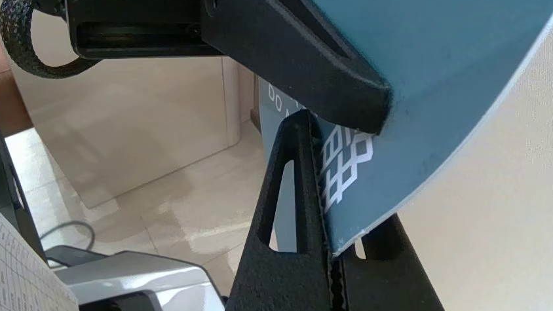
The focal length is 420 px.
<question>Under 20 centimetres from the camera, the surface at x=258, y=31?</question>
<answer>Yep</answer>
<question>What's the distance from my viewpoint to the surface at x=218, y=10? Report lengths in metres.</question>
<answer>Roughly 0.114 metres</answer>
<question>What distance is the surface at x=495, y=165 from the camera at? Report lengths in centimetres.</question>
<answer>Roughly 41.4 centimetres</answer>
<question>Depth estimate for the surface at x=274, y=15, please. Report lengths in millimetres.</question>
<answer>Roughly 96 millimetres</answer>
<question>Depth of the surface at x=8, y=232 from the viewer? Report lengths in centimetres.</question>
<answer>Roughly 33.8 centimetres</answer>
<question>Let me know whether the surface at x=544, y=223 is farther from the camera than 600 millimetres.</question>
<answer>Nope</answer>
